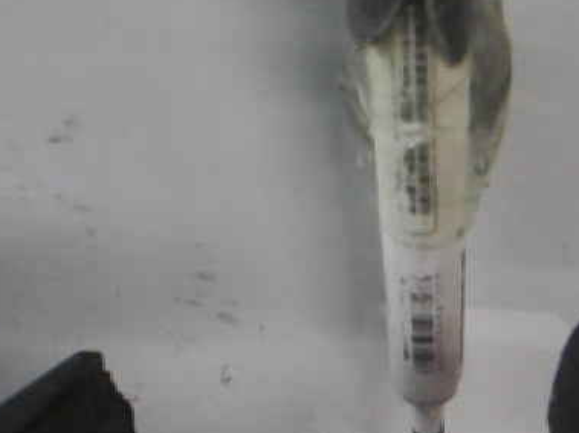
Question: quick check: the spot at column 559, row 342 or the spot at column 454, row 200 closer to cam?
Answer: spot at column 454, row 200

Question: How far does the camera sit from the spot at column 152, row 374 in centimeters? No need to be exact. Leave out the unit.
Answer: 17

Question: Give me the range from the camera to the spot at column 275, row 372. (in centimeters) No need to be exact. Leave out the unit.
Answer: 17

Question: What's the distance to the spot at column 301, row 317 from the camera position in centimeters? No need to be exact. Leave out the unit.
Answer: 17

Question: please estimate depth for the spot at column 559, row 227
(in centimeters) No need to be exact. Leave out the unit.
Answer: 15

